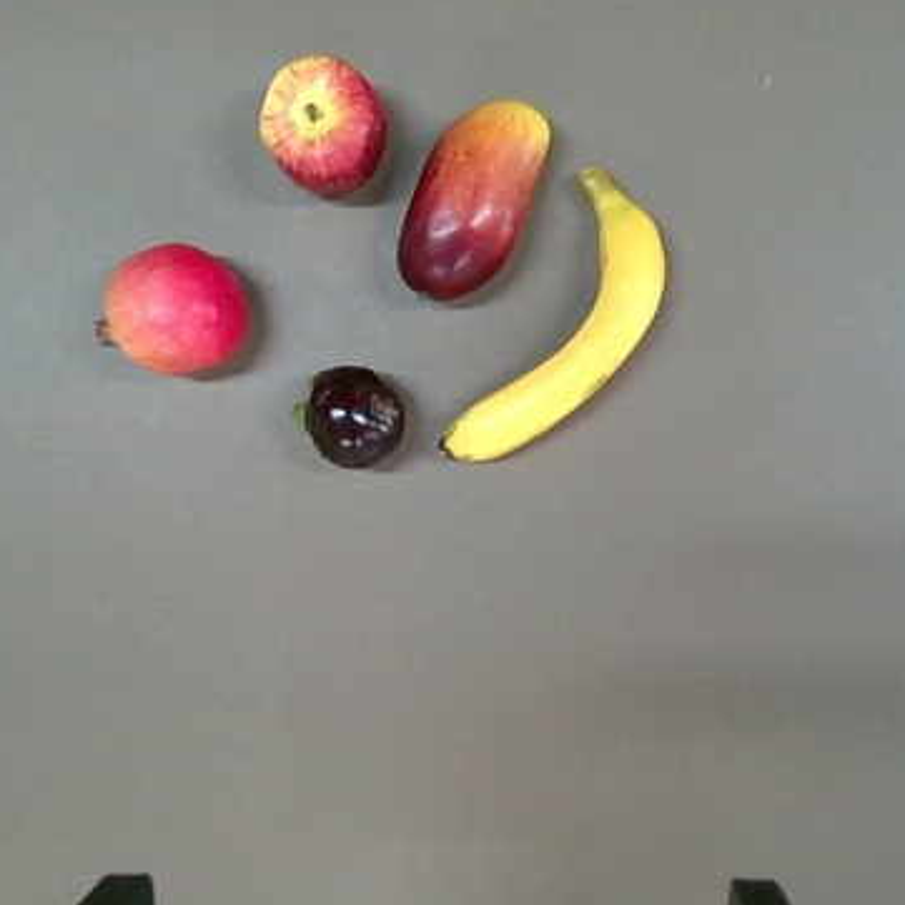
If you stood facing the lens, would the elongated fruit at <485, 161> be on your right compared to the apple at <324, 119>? no
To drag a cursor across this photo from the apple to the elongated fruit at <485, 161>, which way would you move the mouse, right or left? right
